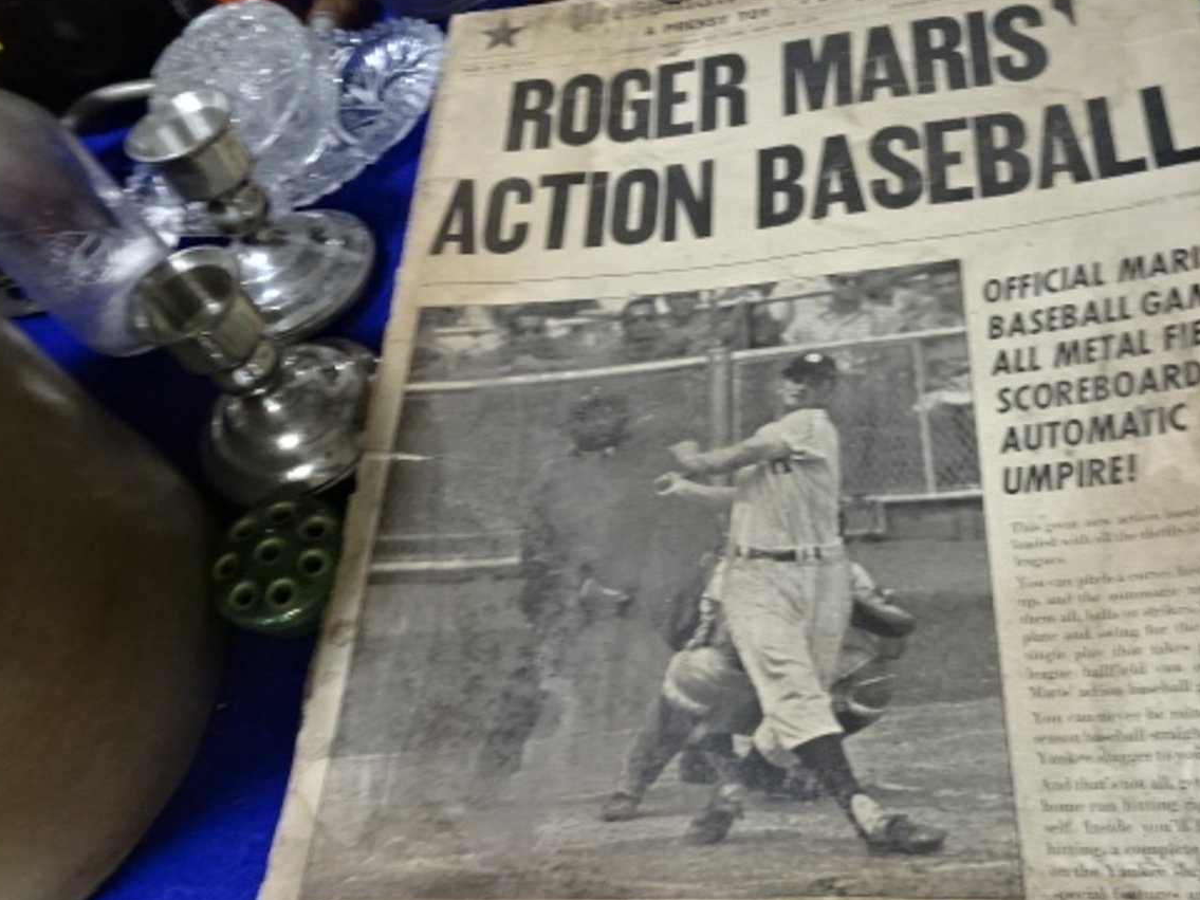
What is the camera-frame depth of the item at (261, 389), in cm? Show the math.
Opposite edges: (199, 246), (321, 492)
Actual size across the view ≈ 12.1 cm
Size in the image = √((321 − 199)² + (492 − 246)²) = 275 px
Focal length ≈ 1110 px
Depth = focal length × actual size / size in the image = 1110 × 12.1 / 275 = 48.8 cm
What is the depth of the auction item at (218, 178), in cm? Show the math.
Opposite edges: (169, 99), (342, 314)
Actual size across the view ≈ 13.1 cm
Size in the image = √((342 − 169)² + (314 − 99)²) = 276 px
Depth = focal length × actual size / size in the image = 1110 × 13.1 / 276 = 52.7 cm
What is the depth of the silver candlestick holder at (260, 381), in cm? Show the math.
Opposite edges: (205, 246), (326, 489)
Actual size across the view ≈ 12.0 cm
Size in the image = √((326 − 205)² + (489 − 246)²) = 271 px
Depth = focal length × actual size / size in the image = 1110 × 12.0 / 271 = 49.2 cm
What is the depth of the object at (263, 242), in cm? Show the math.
Opposite edges: (172, 98), (344, 312)
Actual size across the view ≈ 13.1 cm
Size in the image = √((344 − 172)² + (312 − 98)²) = 275 px
Depth = focal length × actual size / size in the image = 1110 × 13.1 / 275 = 52.9 cm
